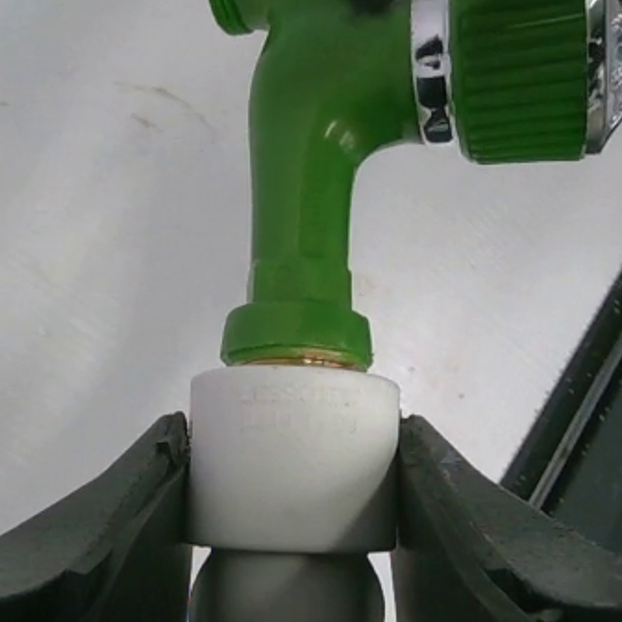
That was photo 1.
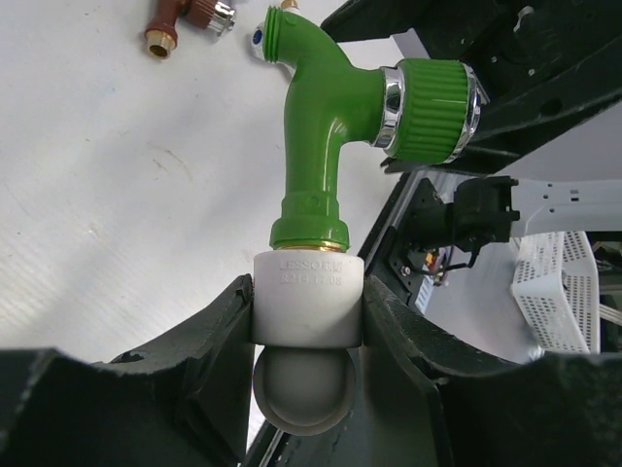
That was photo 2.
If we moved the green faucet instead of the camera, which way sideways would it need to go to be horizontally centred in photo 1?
Left

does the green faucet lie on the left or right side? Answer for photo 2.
Right

